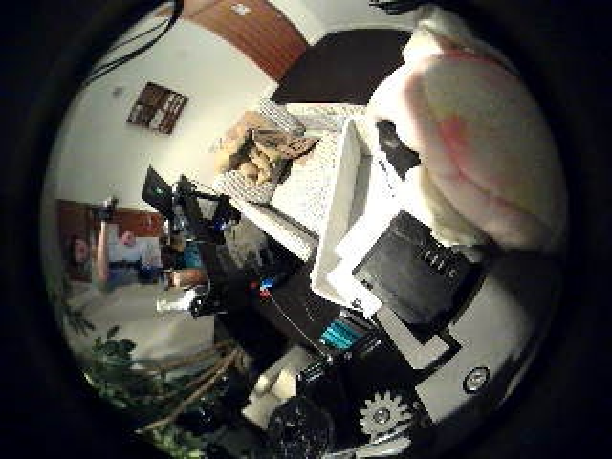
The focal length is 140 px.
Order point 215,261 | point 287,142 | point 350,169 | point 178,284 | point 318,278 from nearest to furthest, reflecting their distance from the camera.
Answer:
point 318,278
point 350,169
point 178,284
point 215,261
point 287,142

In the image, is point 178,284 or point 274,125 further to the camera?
point 274,125

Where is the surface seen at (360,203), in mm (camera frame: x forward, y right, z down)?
(354, 149, -57)

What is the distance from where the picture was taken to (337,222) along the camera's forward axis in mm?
281

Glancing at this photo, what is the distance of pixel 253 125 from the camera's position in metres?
0.669

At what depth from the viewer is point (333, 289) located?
9.65 inches

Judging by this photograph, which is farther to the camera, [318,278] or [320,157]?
[320,157]

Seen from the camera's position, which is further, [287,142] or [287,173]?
[287,173]

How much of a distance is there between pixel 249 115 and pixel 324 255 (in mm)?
870

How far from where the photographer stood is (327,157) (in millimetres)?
757

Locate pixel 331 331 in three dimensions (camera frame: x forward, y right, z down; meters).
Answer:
(0.410, 0.097, 0.354)

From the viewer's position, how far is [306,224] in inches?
31.76

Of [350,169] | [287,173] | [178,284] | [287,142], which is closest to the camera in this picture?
[350,169]

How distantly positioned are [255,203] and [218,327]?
123.2cm

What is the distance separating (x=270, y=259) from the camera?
100.9 cm

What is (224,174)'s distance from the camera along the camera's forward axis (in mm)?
727

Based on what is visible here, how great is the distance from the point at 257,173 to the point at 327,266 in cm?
67.5

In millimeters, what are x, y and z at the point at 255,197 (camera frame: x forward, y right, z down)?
(899, -306, -180)

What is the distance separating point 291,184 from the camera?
87.7 cm

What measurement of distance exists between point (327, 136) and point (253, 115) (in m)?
0.452

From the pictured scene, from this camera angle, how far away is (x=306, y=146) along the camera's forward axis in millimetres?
759

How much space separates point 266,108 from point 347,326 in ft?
3.690

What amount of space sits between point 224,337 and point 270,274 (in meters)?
0.908
